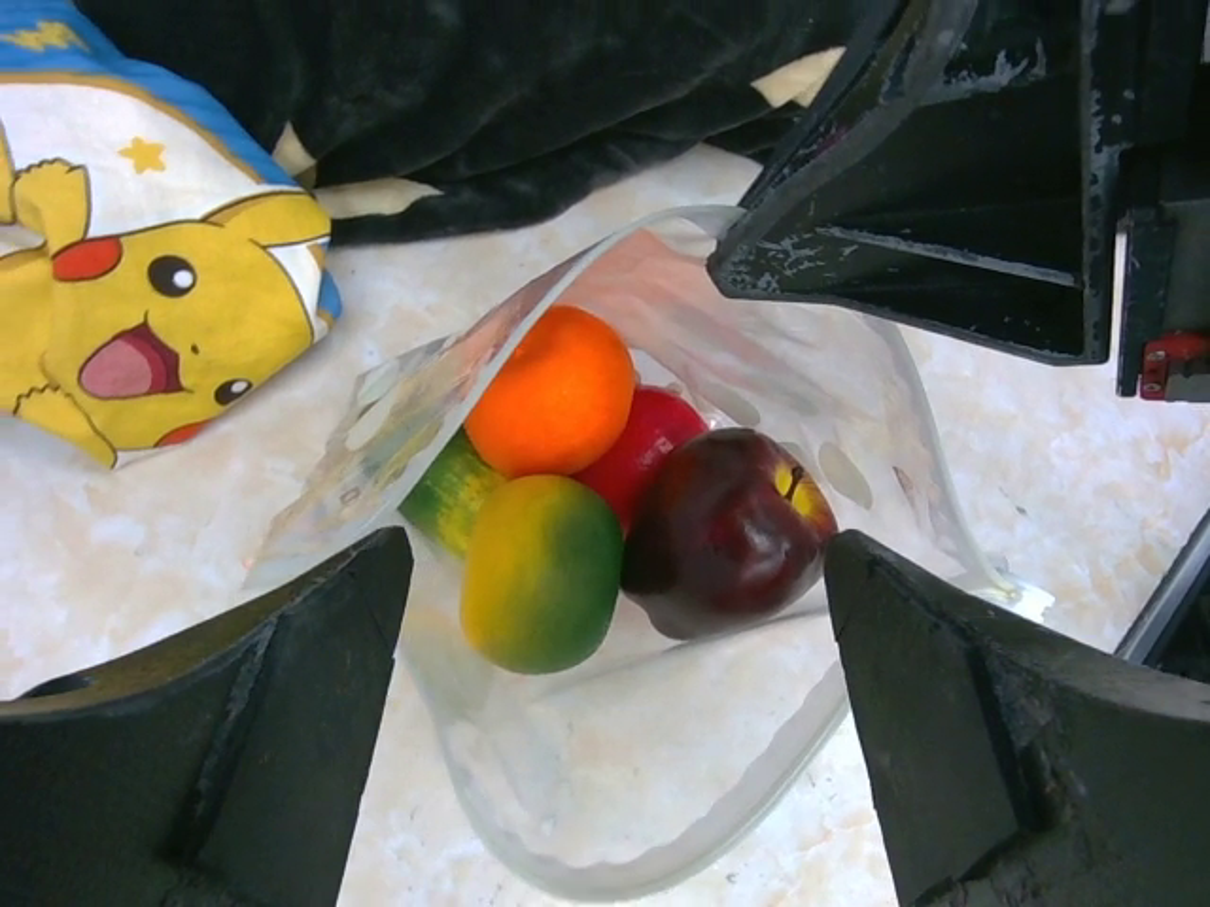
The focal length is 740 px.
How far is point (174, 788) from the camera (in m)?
0.072
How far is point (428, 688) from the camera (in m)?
0.354
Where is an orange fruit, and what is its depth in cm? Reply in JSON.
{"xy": [553, 388], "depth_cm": 27.7}
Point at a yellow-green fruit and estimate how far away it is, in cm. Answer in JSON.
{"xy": [541, 571], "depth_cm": 26.2}
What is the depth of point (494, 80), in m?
0.375
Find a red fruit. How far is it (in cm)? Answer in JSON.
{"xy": [643, 444], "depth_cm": 30.1}
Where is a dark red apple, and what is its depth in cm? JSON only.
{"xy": [725, 530], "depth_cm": 25.5}
